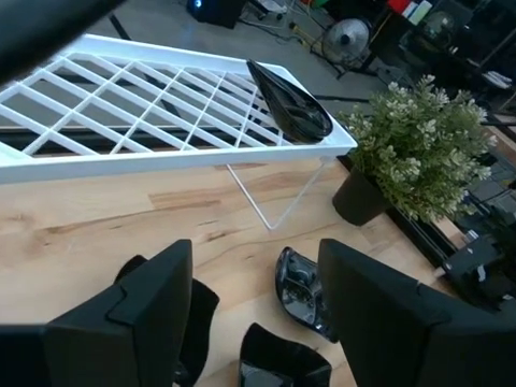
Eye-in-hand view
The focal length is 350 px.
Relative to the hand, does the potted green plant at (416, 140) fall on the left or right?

Right

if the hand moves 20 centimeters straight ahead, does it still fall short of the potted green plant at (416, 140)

Yep

